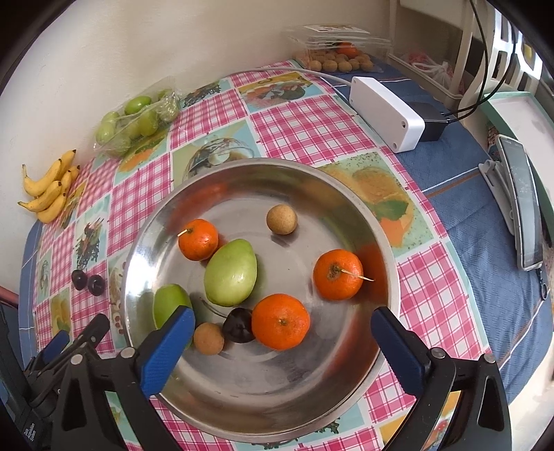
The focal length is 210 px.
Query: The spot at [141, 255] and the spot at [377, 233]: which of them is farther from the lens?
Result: spot at [141, 255]
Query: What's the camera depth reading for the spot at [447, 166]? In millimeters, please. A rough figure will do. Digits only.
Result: 188
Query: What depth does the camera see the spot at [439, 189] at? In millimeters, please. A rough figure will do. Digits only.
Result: 180
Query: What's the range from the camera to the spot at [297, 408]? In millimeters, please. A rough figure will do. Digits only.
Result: 124
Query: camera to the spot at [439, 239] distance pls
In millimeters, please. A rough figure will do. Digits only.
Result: 162
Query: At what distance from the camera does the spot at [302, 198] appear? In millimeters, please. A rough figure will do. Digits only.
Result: 185
